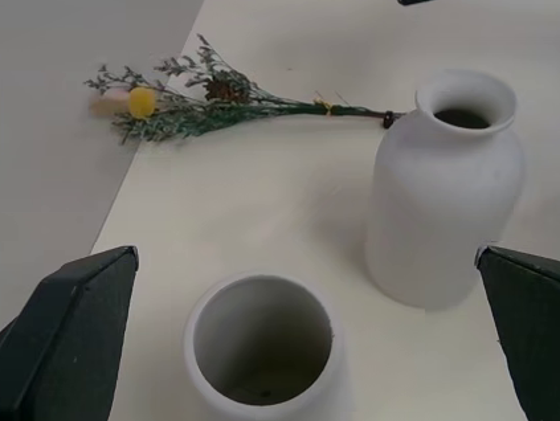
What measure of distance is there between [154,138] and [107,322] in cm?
37.5

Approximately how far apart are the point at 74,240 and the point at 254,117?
18.0cm

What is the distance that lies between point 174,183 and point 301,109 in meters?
0.124

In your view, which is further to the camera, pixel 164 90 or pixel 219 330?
pixel 164 90

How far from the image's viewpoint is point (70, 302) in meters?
0.072

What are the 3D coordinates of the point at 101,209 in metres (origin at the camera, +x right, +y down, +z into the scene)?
(-0.140, 0.000, 0.404)

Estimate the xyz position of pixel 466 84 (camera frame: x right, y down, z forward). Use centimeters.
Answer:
(9.3, -6.3, 26.4)

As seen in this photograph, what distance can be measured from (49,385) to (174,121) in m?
0.389

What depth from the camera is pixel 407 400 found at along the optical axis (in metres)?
0.300

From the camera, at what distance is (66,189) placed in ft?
1.374

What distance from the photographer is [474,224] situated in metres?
0.268

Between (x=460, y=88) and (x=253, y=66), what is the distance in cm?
27.1

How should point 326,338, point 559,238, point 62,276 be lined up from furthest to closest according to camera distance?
point 559,238 > point 326,338 > point 62,276

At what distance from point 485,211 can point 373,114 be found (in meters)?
0.197

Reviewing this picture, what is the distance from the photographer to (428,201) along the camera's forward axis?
10.33 inches

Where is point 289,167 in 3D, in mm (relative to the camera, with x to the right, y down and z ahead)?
(8, -34, 418)

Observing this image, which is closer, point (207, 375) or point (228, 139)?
point (207, 375)

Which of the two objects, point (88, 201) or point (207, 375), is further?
point (88, 201)

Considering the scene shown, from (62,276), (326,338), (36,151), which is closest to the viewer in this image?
(62,276)

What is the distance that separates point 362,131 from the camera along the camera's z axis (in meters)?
0.437

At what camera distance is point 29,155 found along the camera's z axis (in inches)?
17.54

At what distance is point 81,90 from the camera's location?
491 millimetres

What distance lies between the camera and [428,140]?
254mm
